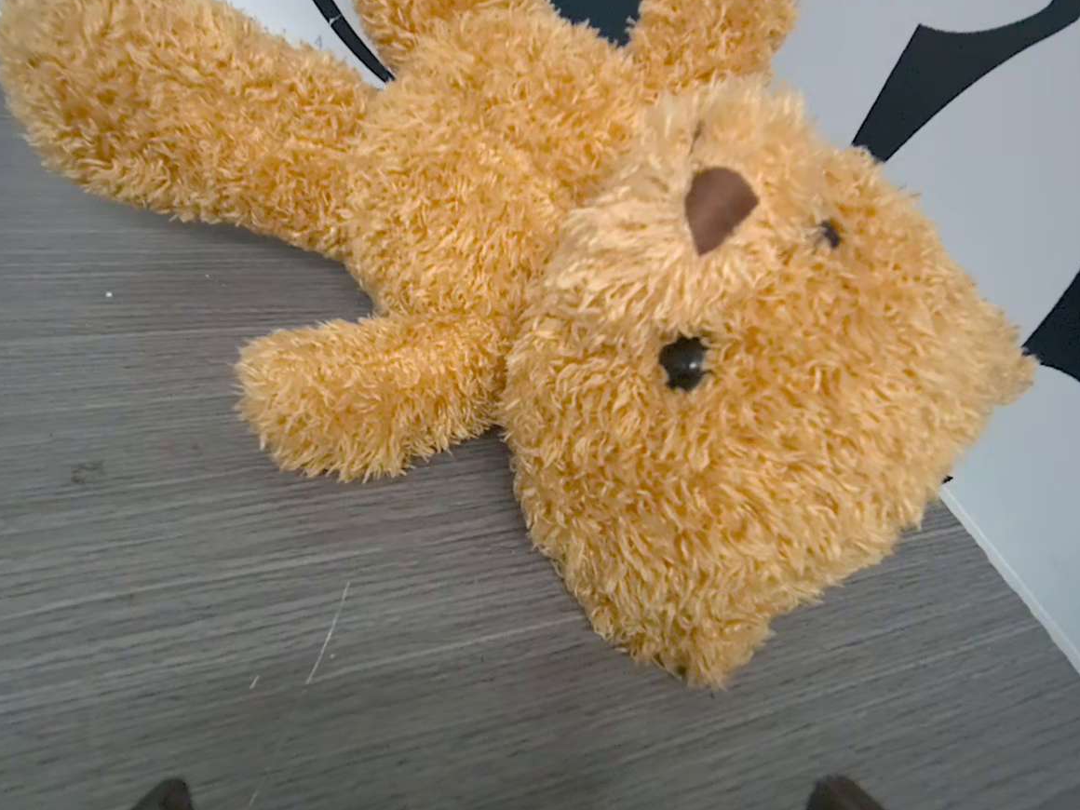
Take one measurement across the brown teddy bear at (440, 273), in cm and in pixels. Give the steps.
Physical size ≈ 19.7 cm
Edge pixels: (249, 421), (794, 1)
Apparent size = √((794 - 249)² + (421 - 1)²) = 688 px
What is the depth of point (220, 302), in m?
0.237
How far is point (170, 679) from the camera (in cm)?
15.2
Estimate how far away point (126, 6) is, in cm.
19.5
